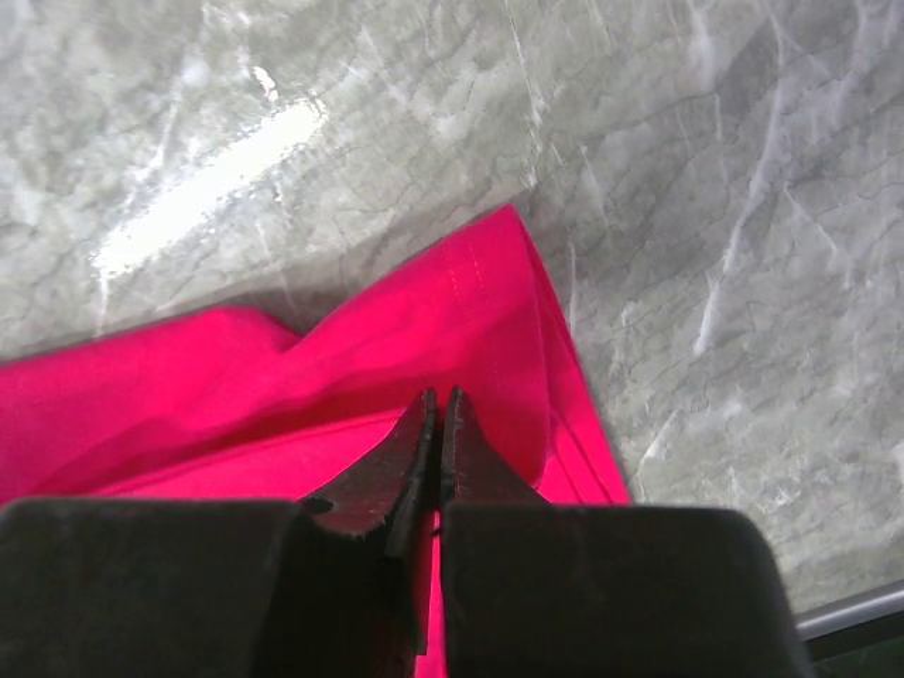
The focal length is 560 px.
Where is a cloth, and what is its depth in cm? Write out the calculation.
Pixel: (215, 403)
Opposite edges: (47, 355), (575, 355)
Size in the image = 575 - 47 = 528 px
Real size ≈ 18.2 cm
Depth = focal length * real size / size in the image = 560 * 18.2 / 528 = 19.3 cm
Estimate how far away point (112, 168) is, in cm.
16.6
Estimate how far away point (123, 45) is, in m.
0.152
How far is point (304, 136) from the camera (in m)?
0.160
